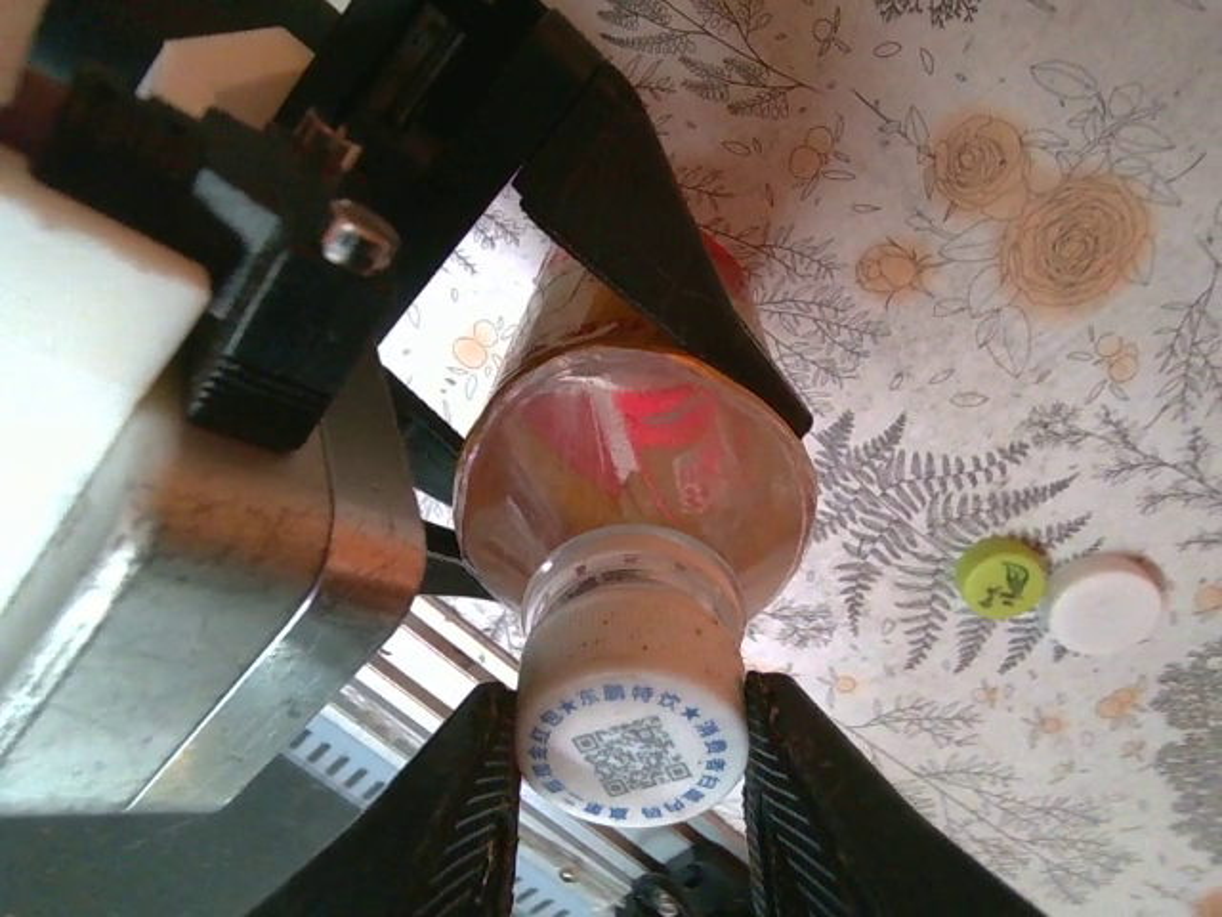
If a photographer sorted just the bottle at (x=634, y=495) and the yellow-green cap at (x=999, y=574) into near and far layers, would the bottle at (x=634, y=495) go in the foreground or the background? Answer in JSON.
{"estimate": "the foreground"}
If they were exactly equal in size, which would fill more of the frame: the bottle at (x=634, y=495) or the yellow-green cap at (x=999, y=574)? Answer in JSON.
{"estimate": "the bottle"}
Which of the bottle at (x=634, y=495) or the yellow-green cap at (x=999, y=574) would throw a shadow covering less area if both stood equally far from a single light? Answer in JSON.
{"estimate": "the yellow-green cap"}
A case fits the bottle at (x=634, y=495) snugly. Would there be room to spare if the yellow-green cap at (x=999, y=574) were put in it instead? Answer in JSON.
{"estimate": "yes"}
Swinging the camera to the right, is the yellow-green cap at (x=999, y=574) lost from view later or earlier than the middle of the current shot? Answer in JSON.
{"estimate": "later"}
